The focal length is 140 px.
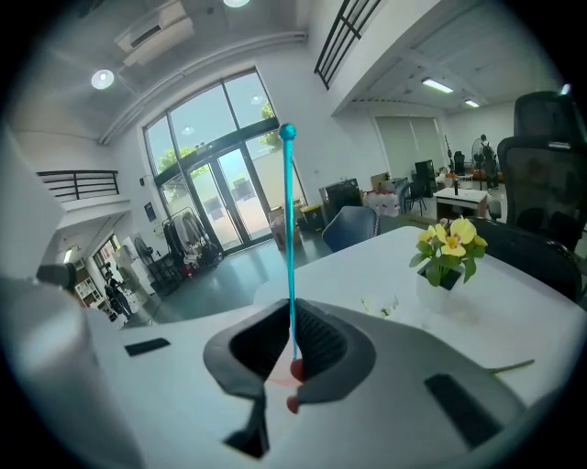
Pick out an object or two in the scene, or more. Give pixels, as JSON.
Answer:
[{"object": "pot", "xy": [440, 298]}, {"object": "star stick", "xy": [290, 239]}]

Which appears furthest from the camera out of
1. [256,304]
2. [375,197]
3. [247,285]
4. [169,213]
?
[169,213]

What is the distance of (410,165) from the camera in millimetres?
2993

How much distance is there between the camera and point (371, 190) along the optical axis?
9.936 feet

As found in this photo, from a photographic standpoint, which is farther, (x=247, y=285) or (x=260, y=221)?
(x=260, y=221)

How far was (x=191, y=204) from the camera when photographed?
2.929m

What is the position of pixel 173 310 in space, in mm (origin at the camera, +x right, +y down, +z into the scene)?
(-2172, 1413, 1851)

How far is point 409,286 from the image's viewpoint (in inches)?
8.69

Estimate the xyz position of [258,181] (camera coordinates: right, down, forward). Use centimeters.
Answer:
(-80.8, -117.6, 303.4)

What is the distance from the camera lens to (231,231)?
3248 mm

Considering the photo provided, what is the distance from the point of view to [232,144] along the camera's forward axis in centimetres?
269.6

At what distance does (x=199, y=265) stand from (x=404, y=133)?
6392mm

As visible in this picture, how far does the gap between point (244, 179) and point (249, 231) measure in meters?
1.231

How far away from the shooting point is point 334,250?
86.2 centimetres

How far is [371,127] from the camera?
2629 millimetres

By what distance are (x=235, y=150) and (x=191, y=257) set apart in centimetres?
268.5

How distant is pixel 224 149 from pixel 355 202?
3046 millimetres

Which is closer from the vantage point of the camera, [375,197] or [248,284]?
[248,284]
